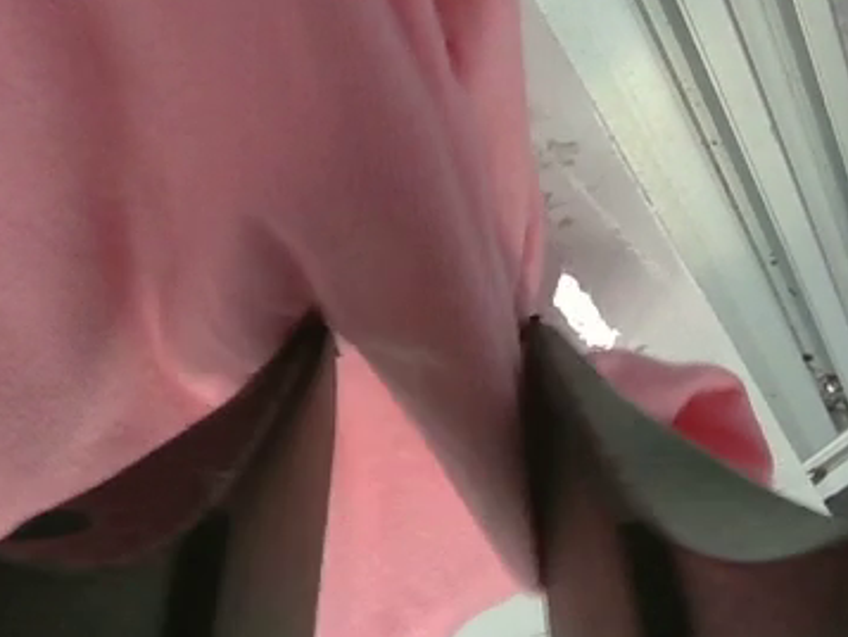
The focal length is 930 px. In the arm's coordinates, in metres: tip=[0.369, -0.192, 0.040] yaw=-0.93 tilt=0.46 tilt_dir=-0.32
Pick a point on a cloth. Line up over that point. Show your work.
Cloth: pixel (103, 55)
Going straight down, the gripper lands at: (427, 343)
Gap right in the image ≈ -0.039 m
Gap up in the image ≈ 0.050 m
Image right, in the arm's axes = (cos(yaw), sin(yaw)) = (cos(-0.93), sin(-0.93)) = (0.598, -0.802)
Image up, in the arm's axes = (-sin(yaw), cos(yaw)) = (0.802, 0.598)
Move = gap right × image right + gap up × image up = -0.039 × (0.598, -0.802) + 0.050 × (0.802, 0.598) = (0.017, 0.061) m
Goal = tip + move = (0.369, -0.192) + (0.017, 0.061) = (0.386, -0.131) m
Length of the move = √(0.017² + 0.061²) = 0.063 m
Lined up to begin with (within 0.02 m)? 0.063 ≥ 0.02, so no
